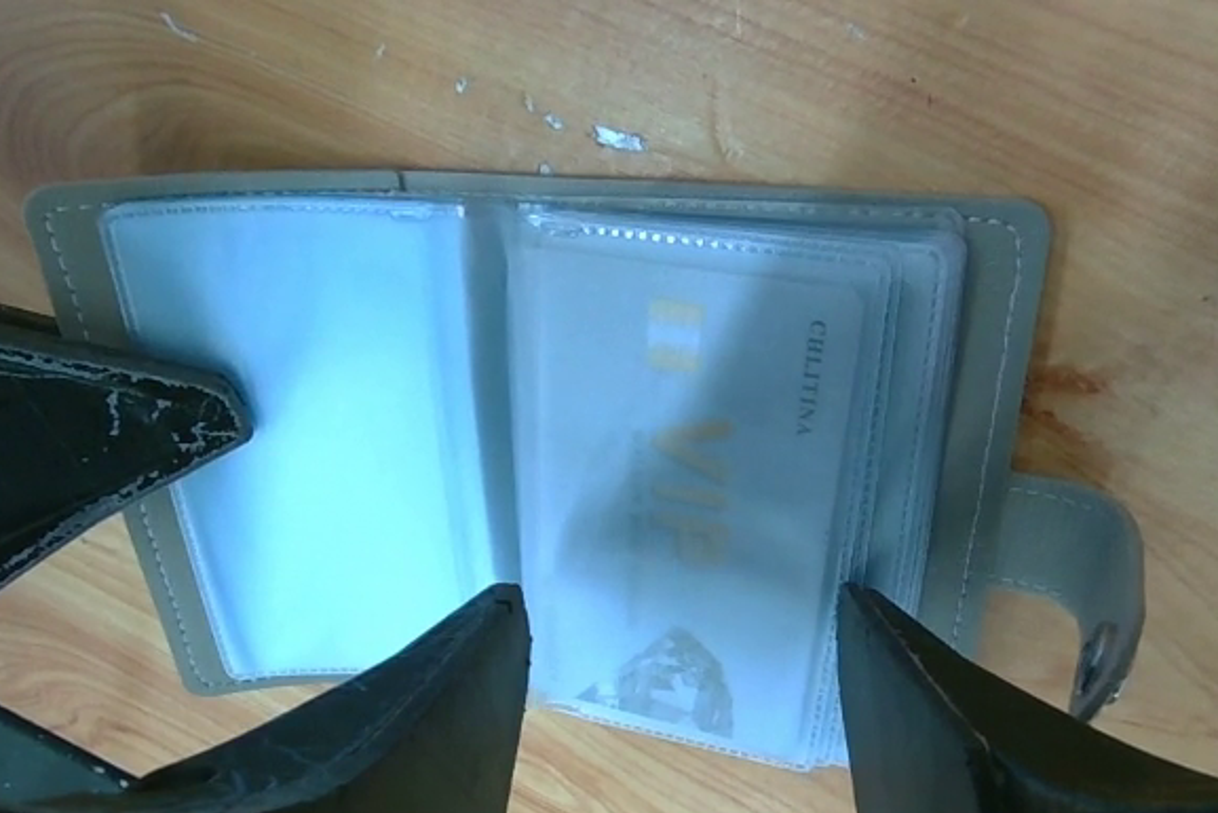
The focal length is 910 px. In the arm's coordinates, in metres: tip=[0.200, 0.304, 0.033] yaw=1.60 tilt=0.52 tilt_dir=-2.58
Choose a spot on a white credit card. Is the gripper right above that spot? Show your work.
White credit card: at (693, 347)
Going straight down, the gripper lands at: (662, 582)
Error right in the image ≈ 0.005 m
Error up in the image ≈ 0.042 m
Image right, in the arm's axes = (cos(yaw), sin(yaw)) = (cos(1.60), sin(1.60)) = (-0.029, 1.000)
Image up, in the arm's axes = (-sin(yaw), cos(yaw)) = (-1.000, -0.029)
Move = error right · image right + error up · image up = 0.005 · (-0.029, 1.000) + 0.042 · (-1.000, -0.029) = (-0.042, 0.004) m
New position = tip + move = (0.200, 0.304) + (-0.042, 0.004) = (0.158, 0.308) m
Length of the move = √((-0.042)² + 0.004²) = 0.042 m
Lined up (within 0.02 m)? 0.042 ≥ 0.02, so no
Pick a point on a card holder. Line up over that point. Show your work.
Card holder: at (389, 258)
Going straight down, the gripper lands at: (662, 582)
Error right in the image ≈ -0.047 m
Error up in the image ≈ 0.053 m
Image right, in the arm's axes = (cos(yaw), sin(yaw)) = (cos(1.60), sin(1.60)) = (-0.029, 1.000)
Image up, in the arm's axes = (-sin(yaw), cos(yaw)) = (-1.000, -0.029)
Move = error right · image right + error up · image up = -0.047 · (-0.029, 1.000) + 0.053 · (-1.000, -0.029) = (-0.052, -0.049) m
New position = tip + move = (0.200, 0.304) + (-0.052, -0.049) = (0.148, 0.255) m
Length of the move = √((-0.052)² + (-0.049)²) = 0.071 m
Lined up before the move (within 0.02 m)? 0.071 ≥ 0.02, so no
